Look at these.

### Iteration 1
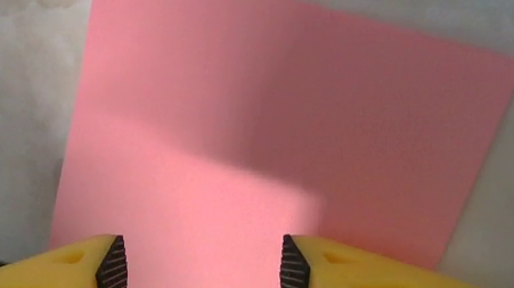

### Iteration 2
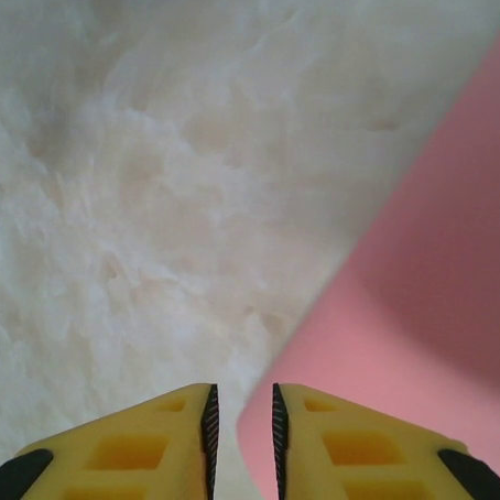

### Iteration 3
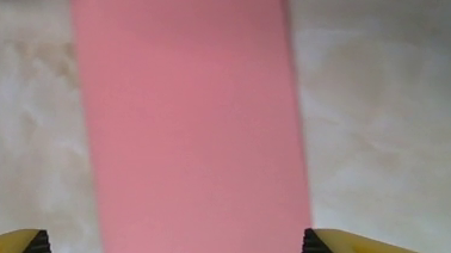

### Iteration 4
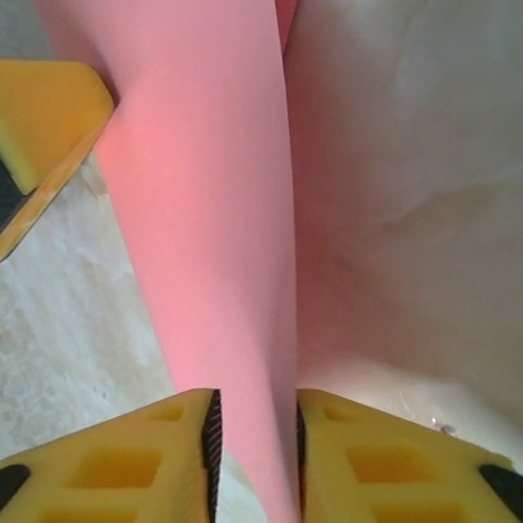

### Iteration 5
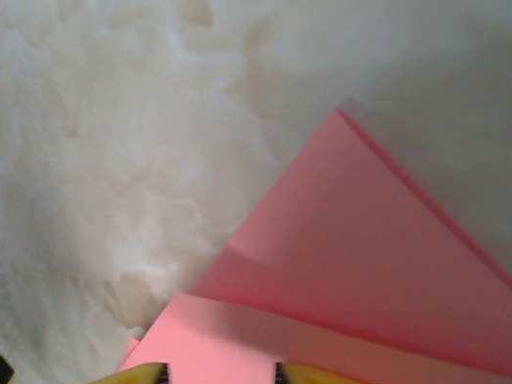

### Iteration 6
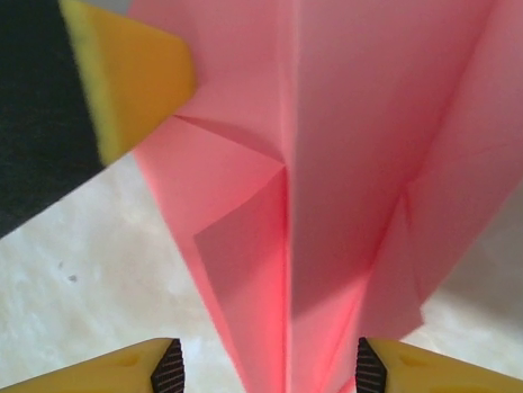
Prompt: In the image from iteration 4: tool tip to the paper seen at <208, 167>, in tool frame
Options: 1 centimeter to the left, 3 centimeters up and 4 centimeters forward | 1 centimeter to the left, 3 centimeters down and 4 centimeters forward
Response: 1 centimeter to the left, 3 centimeters up and 4 centimeters forward

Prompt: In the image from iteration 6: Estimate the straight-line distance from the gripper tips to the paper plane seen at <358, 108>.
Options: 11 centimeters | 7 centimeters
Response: 7 centimeters

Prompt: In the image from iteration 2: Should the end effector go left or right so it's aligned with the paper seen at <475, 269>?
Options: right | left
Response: right

